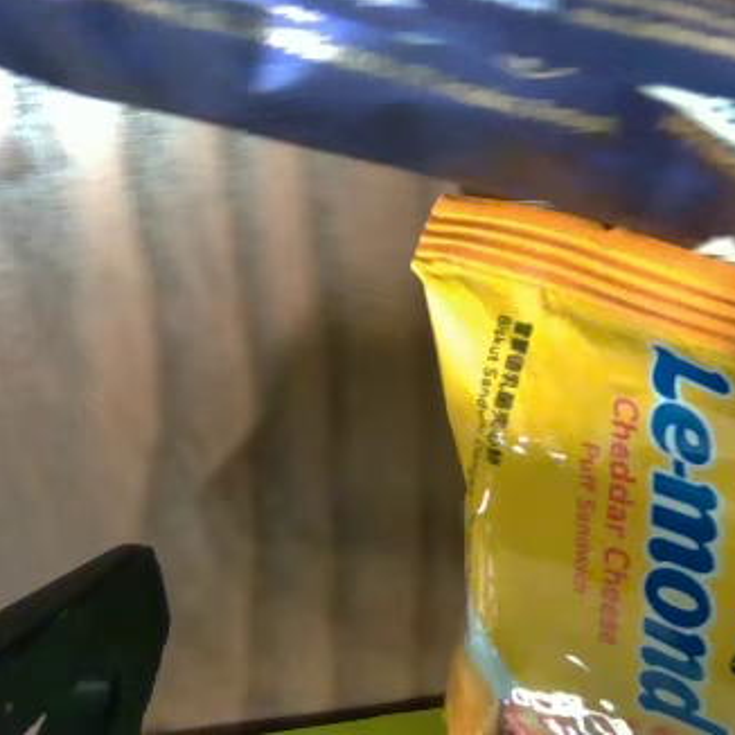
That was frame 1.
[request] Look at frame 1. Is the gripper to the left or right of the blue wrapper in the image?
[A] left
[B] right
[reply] A
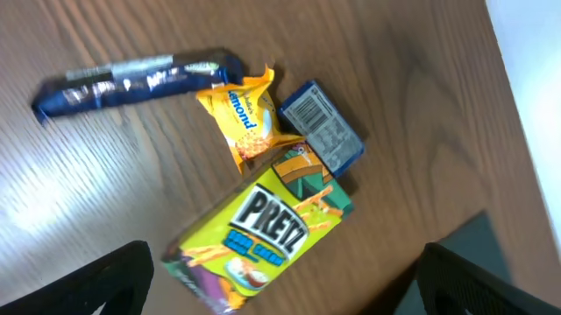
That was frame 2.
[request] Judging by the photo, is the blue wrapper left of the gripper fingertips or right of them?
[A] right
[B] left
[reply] B
